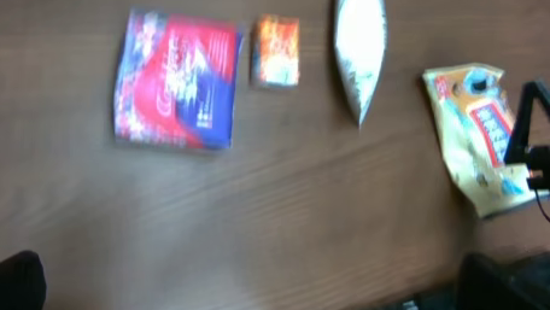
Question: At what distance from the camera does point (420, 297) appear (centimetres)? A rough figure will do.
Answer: approx. 52 centimetres

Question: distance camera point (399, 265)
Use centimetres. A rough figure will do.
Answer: approx. 52 centimetres

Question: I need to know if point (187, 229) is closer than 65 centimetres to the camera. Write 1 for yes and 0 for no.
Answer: 1

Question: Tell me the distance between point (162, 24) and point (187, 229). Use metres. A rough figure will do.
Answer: approx. 0.22 metres

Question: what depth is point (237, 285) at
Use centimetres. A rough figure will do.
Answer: approx. 44 centimetres

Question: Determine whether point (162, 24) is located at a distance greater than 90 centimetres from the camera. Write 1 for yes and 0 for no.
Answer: 0

